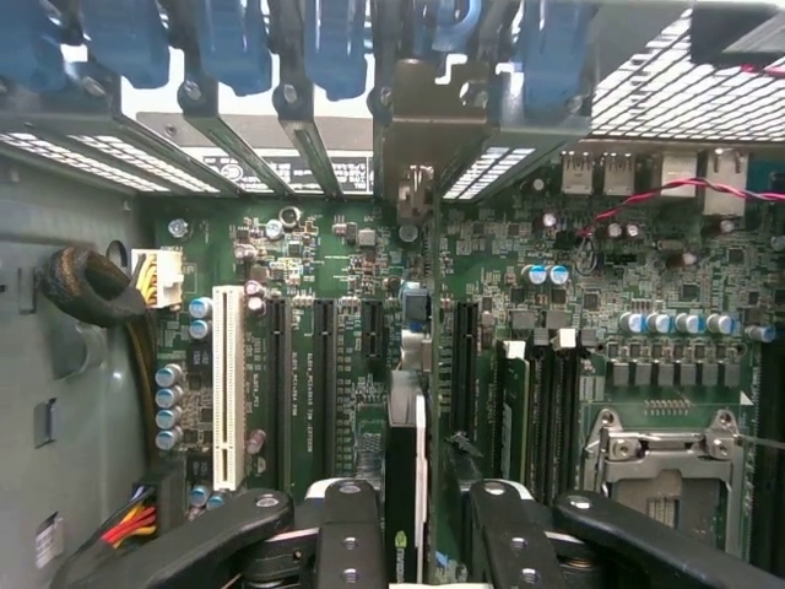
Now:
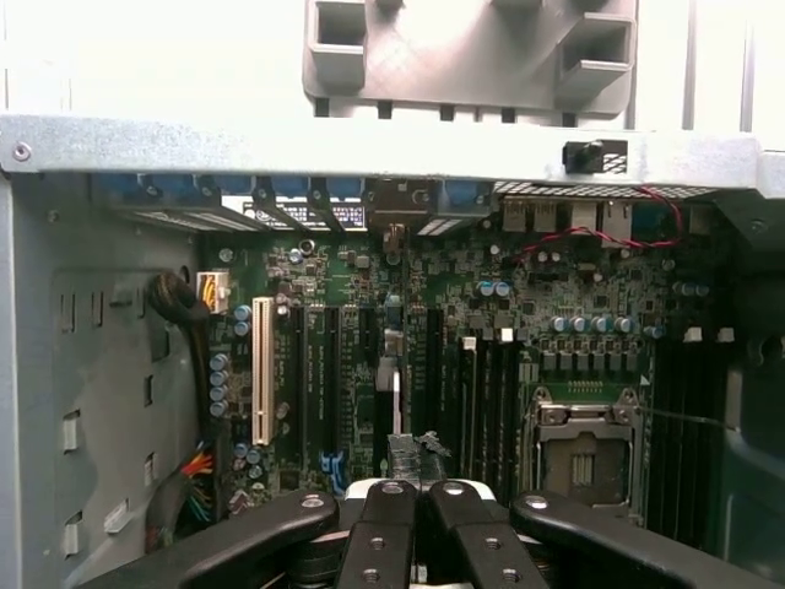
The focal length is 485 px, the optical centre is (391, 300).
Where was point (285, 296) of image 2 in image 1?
[259, 284]
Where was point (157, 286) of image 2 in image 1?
[55, 265]
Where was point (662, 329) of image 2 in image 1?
[773, 330]
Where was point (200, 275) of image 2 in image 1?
[136, 253]
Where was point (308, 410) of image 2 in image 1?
[291, 441]
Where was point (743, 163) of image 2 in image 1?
out of view
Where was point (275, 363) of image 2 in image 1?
[246, 377]
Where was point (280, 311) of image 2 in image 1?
[252, 304]
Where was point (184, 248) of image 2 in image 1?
[117, 216]
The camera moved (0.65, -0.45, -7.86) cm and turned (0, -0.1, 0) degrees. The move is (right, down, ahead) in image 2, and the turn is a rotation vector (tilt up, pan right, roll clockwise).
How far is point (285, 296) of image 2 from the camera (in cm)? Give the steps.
Same point in image 1: (259, 284)
Lens distortion: small
Without the rotation = (259, 284) rotated by (0, 0.1, 0) degrees = (260, 284)
Disparity in x = 260 - 285 = -25 px
Pixels from centre = 260 - 391 = -131 px
Depth = (focal length * move right - pixels from centre * move ahead) / disparity = (485 * 0.65 - (-131) * (-7.86)) / (-25) = (315.25 - 1029.66) / (-25) = -714.41 / (-25) = 28.6 cm
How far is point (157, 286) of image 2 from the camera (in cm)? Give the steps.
Same point in image 1: (55, 265)
Lens distortion: small
Without the rotation = (55, 265) rotated by (0, 0.1, 0) degrees = (56, 265)
Disparity in x = 56 - 157 = -101 px
Pixels from centre = 56 - 391 = -335 px
Depth = (focal length * move right - pixels from centre * move ahead) / disparity = (485 * 0.65 - (-335) * (-7.86)) / (-101) = (315.25 - 2633.1) / (-101) = -2317.85 / (-101) = 22.9 cm
